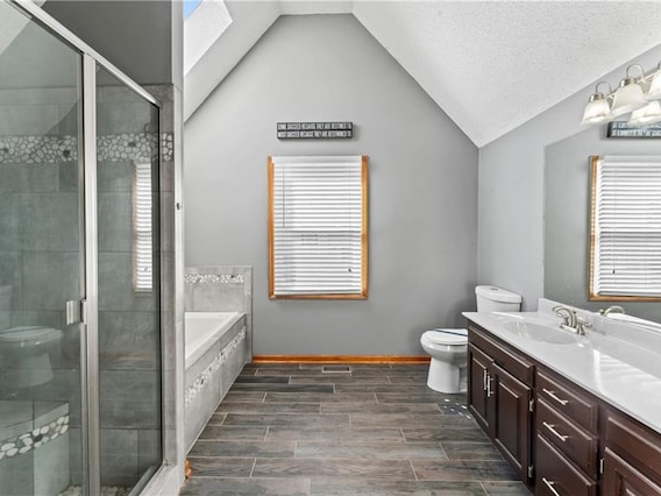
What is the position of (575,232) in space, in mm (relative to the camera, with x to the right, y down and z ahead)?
(1436, -92, 2219)

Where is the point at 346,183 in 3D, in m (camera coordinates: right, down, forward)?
(0.15, -0.63, 3.62)

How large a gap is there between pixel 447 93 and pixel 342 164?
1116 millimetres

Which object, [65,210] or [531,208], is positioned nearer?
[65,210]

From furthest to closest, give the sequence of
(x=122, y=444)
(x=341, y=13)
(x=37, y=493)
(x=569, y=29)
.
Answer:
(x=341, y=13)
(x=569, y=29)
(x=122, y=444)
(x=37, y=493)

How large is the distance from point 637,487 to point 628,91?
63.9 inches

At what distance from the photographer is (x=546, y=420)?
166cm

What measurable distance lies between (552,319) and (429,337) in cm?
96

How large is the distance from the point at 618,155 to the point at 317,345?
2789mm

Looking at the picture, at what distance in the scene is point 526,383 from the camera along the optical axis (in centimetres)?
181

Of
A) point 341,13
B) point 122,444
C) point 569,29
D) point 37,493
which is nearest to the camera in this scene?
point 37,493

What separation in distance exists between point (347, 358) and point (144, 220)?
2504 mm

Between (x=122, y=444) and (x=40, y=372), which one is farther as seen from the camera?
(x=122, y=444)

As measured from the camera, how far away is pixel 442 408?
9.07ft

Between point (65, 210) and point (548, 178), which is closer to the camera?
point (65, 210)

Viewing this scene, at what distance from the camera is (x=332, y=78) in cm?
362

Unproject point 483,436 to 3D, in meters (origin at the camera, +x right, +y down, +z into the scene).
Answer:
(0.98, 1.20, 2.40)

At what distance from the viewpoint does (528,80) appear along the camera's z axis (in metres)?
2.51

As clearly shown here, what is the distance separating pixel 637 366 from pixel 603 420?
0.48m

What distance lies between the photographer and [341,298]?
3668 mm

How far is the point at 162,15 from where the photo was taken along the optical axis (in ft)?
5.95

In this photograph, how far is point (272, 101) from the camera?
362 centimetres

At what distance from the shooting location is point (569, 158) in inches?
89.5
